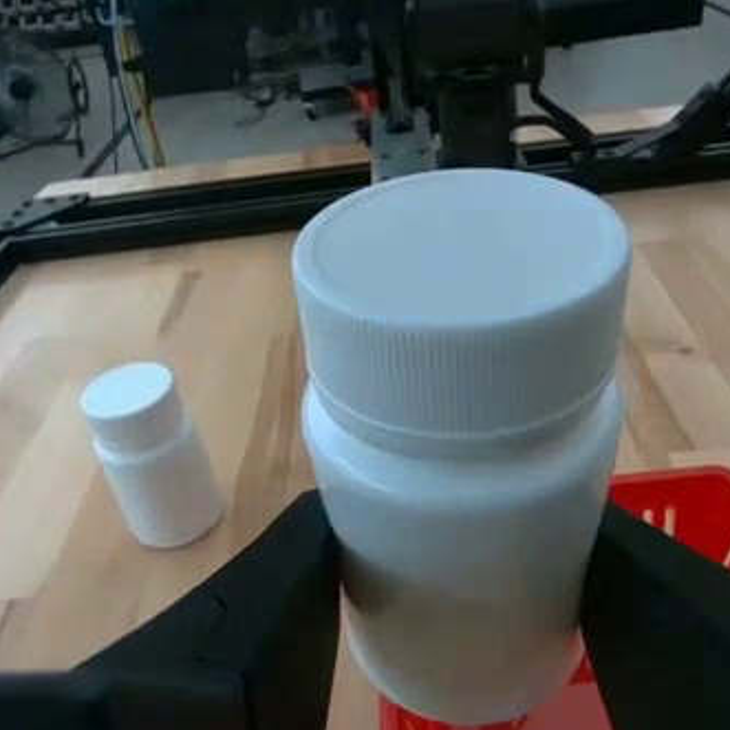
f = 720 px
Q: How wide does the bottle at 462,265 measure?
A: 0.033 meters or so.
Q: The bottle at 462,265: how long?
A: 0.074 meters or so.
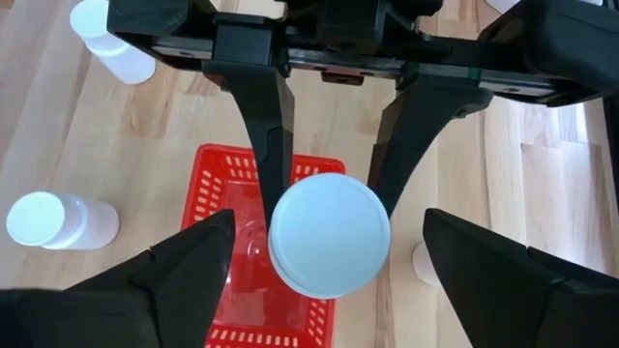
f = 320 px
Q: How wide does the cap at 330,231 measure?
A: 0.035 meters or so.
